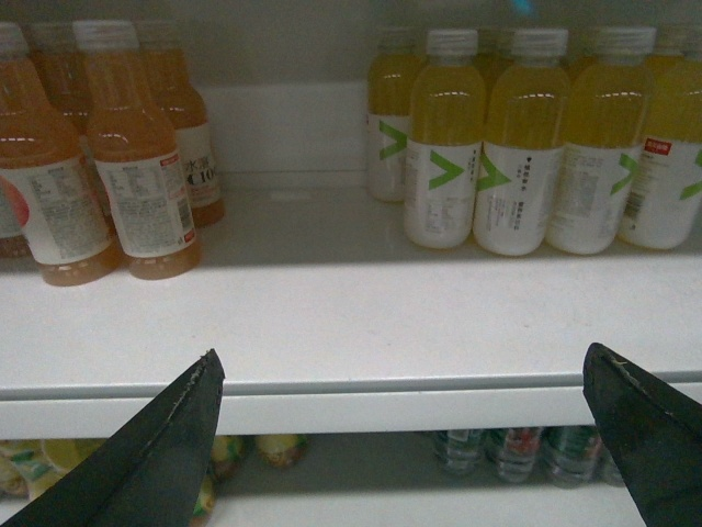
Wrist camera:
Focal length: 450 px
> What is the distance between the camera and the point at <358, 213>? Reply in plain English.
About 19.7 inches.
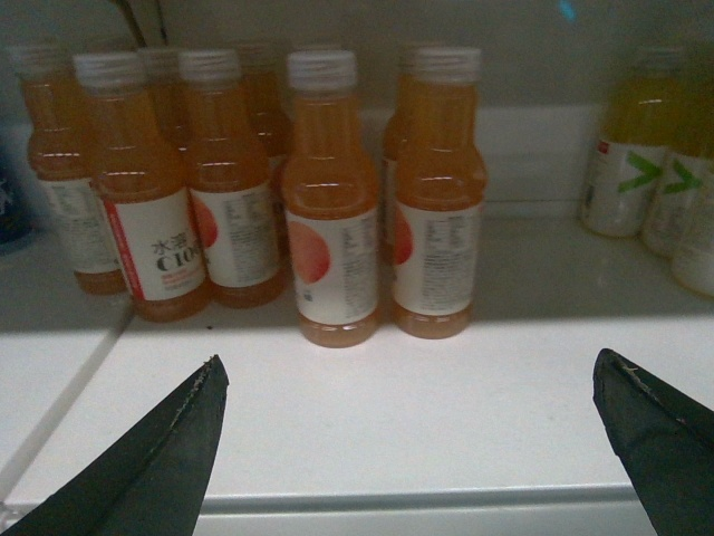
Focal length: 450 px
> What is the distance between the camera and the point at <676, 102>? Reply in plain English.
About 15.7 inches.
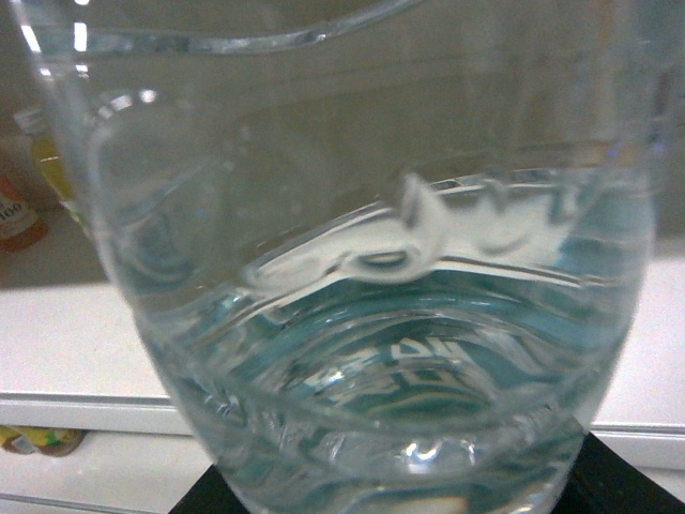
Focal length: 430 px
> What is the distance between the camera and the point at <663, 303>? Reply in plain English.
About 12.4 inches.
